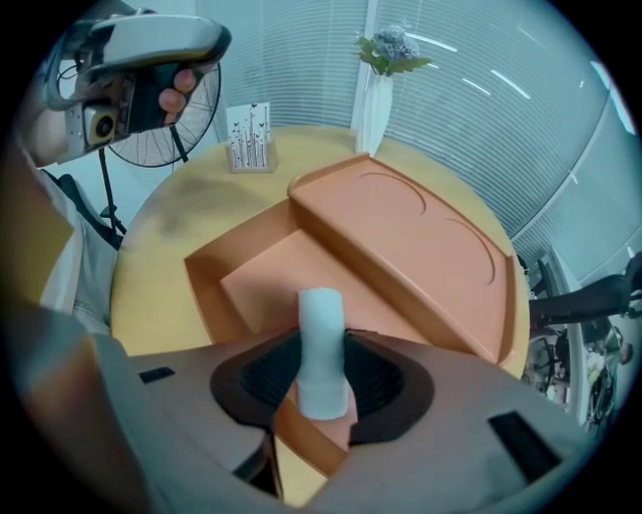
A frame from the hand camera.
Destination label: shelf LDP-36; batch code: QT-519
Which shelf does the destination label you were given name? The label names shelf LDP-36.
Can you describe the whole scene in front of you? A round, light yellow table stands in a room with blinds behind it, holding an open orange-brown container with its lid or second part leaning across it, a white vase of flowers and a small card with a dark pattern. My gripper is in the foreground with a pale cylindrical object between its jaws. At the upper left, a person's hand holds another device, and part of a spoked wheel is visible behind it.
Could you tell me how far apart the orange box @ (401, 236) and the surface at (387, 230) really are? 14 millimeters
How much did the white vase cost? I can't tell from the photo.
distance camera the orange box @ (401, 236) 125 millimeters
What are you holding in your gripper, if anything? I'm holding a pale, light blue-white cylindrical object between my dark jaws.
